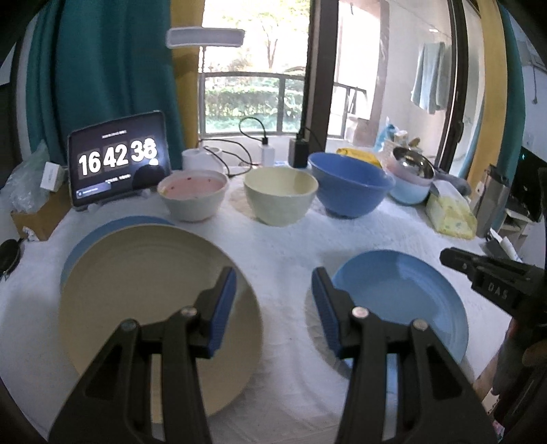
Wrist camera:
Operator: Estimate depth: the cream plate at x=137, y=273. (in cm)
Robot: 18.2cm
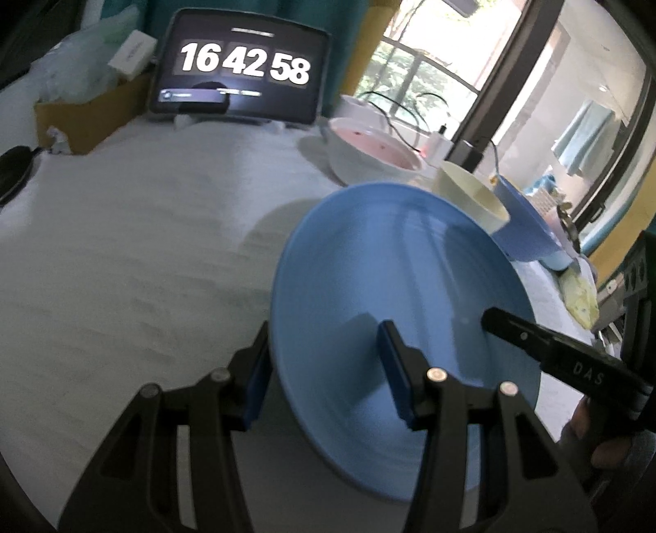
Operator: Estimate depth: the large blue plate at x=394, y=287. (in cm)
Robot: 15.2cm
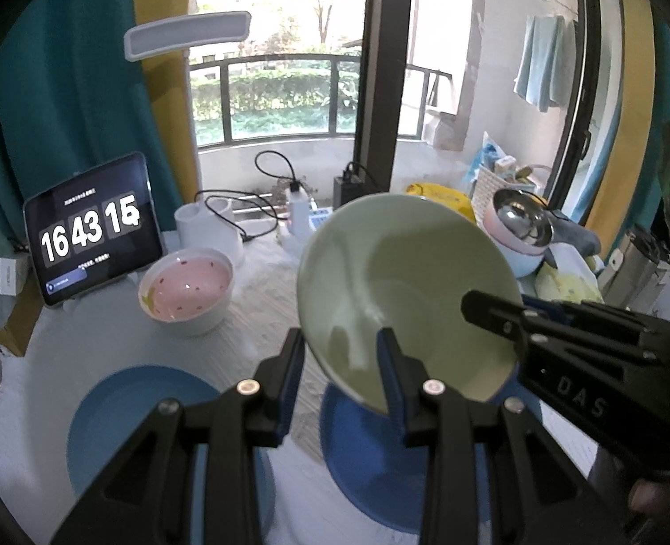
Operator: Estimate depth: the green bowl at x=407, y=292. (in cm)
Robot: 17.3cm
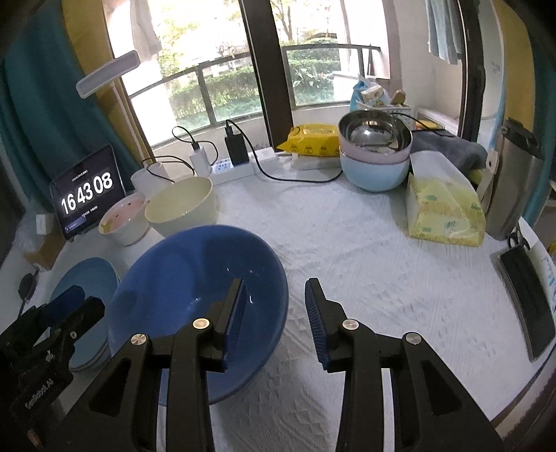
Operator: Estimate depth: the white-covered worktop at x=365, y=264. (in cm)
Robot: 23.0cm
